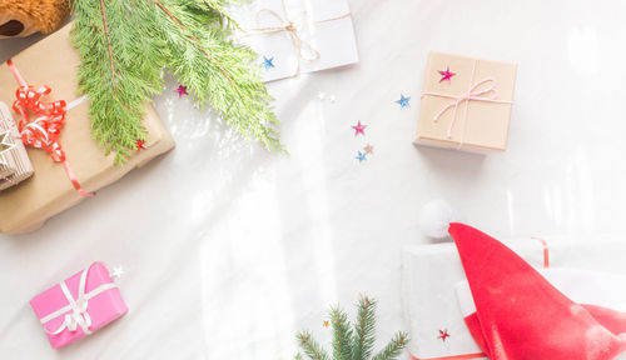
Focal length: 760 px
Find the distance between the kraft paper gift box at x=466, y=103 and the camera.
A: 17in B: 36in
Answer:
B
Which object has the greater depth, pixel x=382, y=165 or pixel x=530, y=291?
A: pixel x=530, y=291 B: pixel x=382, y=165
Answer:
B
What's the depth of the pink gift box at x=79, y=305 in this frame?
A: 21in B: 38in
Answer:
B
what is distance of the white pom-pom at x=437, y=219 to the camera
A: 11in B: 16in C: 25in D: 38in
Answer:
D
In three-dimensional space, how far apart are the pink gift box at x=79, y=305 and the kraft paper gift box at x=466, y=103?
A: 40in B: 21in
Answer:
B
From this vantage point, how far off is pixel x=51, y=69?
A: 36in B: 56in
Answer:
A
